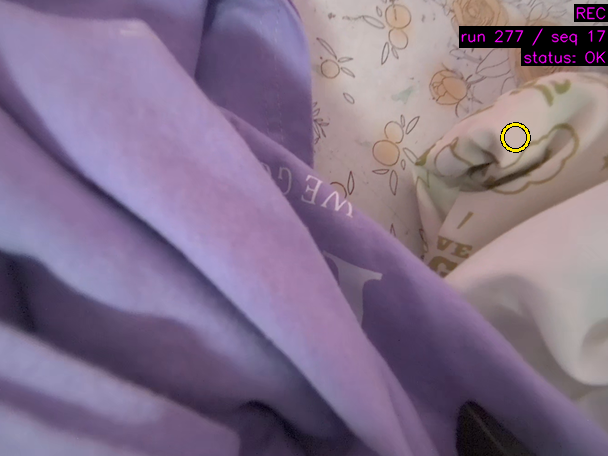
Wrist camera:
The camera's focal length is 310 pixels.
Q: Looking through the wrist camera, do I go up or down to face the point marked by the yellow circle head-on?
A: up
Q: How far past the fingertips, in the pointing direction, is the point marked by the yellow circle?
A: approx. 4 cm
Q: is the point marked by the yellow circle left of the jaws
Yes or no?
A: no
